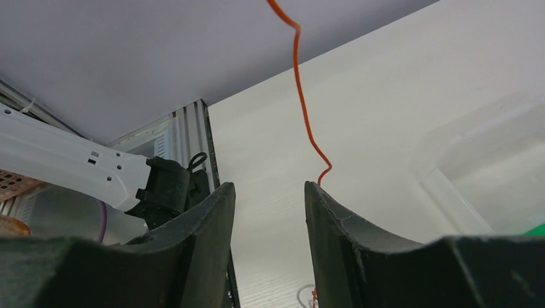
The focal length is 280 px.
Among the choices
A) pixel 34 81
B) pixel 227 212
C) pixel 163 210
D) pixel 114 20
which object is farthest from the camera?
pixel 34 81

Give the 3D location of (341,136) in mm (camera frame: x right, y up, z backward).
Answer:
(122, 31, -479)

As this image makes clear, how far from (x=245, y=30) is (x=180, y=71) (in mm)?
168

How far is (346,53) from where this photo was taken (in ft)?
1.930

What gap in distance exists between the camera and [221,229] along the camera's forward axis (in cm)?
10.3

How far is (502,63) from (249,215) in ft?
1.596

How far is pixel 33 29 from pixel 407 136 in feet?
2.151

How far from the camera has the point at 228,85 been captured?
0.669 meters

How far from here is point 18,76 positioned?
52.6cm

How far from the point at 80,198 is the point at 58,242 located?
0.720 metres

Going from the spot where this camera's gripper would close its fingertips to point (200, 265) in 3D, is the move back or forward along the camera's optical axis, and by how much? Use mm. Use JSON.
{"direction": "back", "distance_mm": 75}

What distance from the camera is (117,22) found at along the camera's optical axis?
1.653 feet

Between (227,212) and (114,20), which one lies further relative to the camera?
(114,20)

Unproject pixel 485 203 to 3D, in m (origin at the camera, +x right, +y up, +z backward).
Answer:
(0.272, -0.061, -0.350)

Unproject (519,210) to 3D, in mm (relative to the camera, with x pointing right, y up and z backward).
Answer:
(301, -67, -334)

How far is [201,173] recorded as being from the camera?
1.739 ft

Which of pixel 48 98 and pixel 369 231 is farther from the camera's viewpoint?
pixel 48 98

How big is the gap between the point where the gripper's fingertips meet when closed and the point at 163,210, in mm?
264

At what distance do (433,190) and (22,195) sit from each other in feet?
3.001

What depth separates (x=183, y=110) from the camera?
2.202 ft

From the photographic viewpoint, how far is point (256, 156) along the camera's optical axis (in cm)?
52.0

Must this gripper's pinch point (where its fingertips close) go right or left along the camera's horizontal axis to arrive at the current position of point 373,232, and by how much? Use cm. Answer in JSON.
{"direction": "right", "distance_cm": 3.1}

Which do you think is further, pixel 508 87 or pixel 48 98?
pixel 48 98

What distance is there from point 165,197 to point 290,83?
1.189 feet

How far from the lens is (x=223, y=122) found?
60.2 cm

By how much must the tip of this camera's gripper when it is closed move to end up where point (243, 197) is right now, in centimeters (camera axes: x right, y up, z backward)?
(-4.6, -5.6, -33.2)

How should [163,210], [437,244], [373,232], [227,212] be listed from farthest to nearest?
[163,210] > [227,212] > [373,232] > [437,244]
